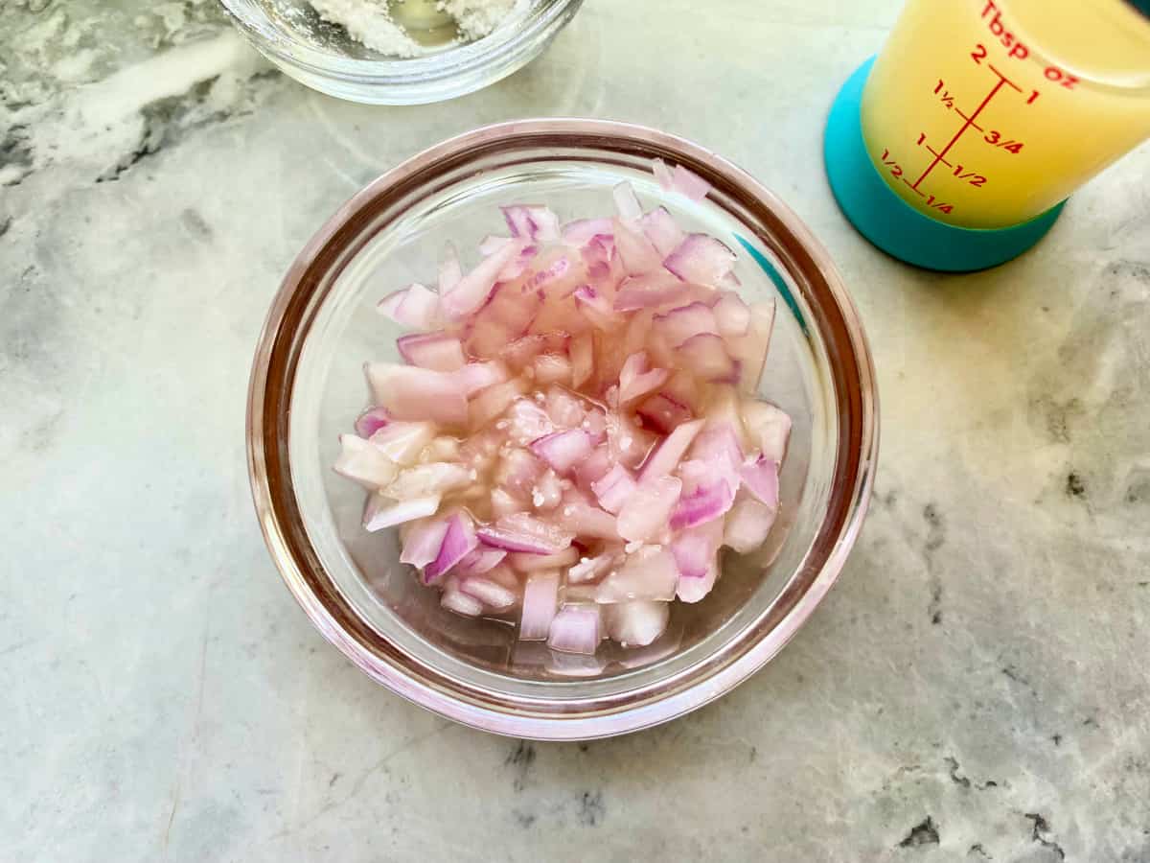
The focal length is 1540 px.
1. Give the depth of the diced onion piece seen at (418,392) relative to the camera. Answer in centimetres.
26.7 cm.
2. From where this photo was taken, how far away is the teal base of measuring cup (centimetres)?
28.8 cm.
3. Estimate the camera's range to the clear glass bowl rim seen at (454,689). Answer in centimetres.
25.8 cm.
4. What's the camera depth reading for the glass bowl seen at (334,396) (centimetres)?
27.9 cm.
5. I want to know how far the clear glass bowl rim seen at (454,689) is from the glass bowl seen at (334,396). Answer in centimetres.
5.9 cm.
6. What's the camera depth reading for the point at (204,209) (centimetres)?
30.0 cm.
